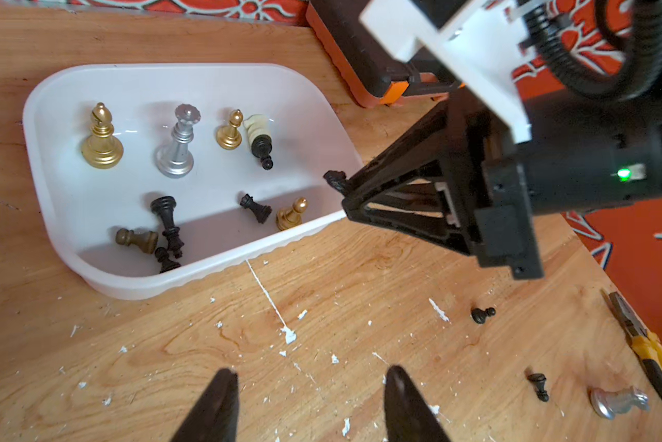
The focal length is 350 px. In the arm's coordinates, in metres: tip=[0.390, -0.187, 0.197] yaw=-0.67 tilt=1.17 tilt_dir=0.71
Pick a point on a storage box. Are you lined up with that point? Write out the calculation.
Storage box: at (44, 187)
Going straight down, the gripper lands at: (193, 435)
Gap right in the picture ~ -0.117 m
Gap up in the picture ~ 0.103 m
Picture right, in the arm's axes = (cos(yaw), sin(yaw)) = (cos(-0.67), sin(-0.67)) = (0.784, -0.621)
Picture up, in the arm's axes = (-sin(yaw), cos(yaw)) = (0.621, 0.784)
Move = gap right * picture right + gap up * picture up = -0.117 * (0.784, -0.621) + 0.103 * (0.621, 0.784) = (-0.028, 0.153) m
New position = tip + move = (0.390, -0.187) + (-0.028, 0.153) = (0.362, -0.034) m
Length of the move = sqrt((-0.028)**2 + 0.153**2) = 0.156 m
Lined up (within 0.02 m)? 0.156 >= 0.02, so no
